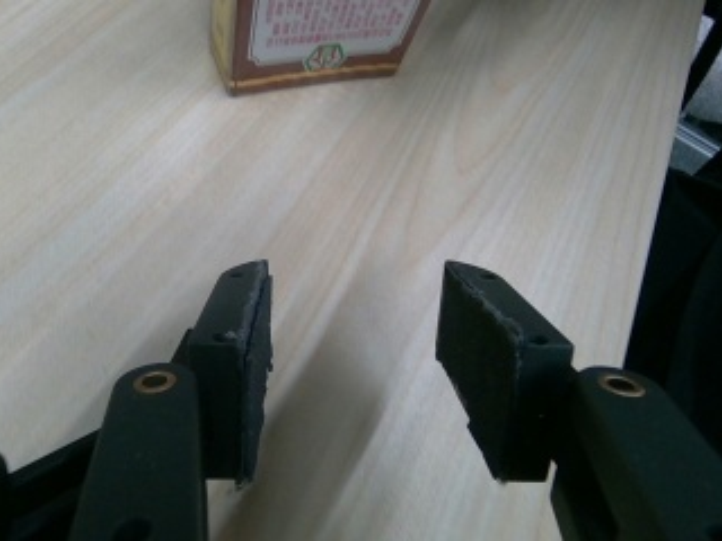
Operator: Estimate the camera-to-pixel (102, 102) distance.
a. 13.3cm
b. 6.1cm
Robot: a
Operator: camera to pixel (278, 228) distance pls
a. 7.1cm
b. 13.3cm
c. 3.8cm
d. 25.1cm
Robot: b
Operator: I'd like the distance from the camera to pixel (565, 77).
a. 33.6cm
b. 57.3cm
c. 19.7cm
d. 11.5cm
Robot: c
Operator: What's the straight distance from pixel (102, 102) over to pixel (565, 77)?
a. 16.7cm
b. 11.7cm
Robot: a
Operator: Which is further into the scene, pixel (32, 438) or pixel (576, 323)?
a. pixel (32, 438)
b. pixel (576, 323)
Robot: b
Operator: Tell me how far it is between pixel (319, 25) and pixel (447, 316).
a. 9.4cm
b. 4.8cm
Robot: a
